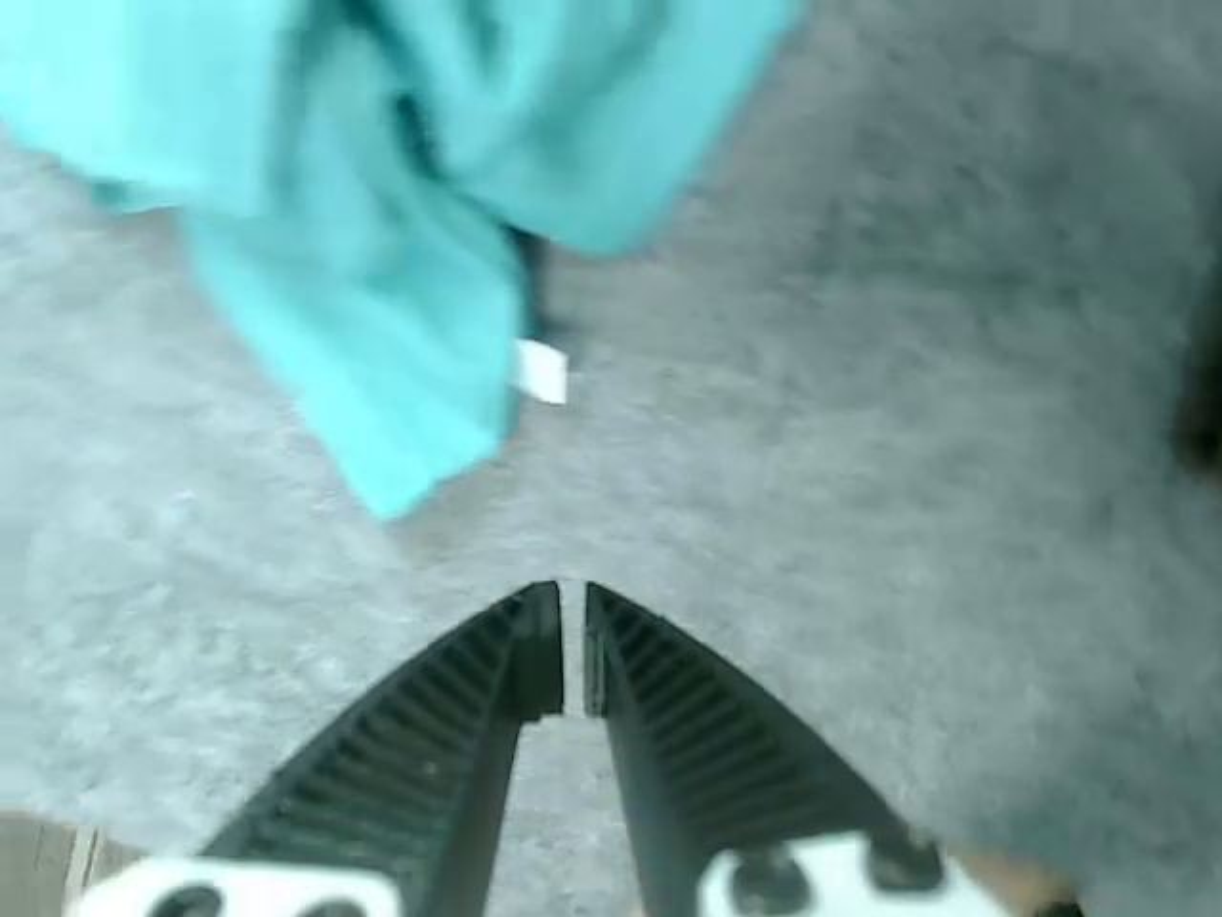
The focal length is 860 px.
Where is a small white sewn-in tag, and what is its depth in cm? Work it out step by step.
Pixel: (541, 363)
Opposite edges: (542, 344), (542, 402)
Size in the image = 402 - 344 = 58 px
Real size ≈ 1.4 cm
Distance from the camera = focal length * real size / size in the image = 860 * 1.4 / 58 = 20.8 cm
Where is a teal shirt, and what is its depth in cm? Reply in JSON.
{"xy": [346, 151], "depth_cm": 18.0}
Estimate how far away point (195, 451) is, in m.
0.240
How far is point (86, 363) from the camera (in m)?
0.236
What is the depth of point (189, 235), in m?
0.219
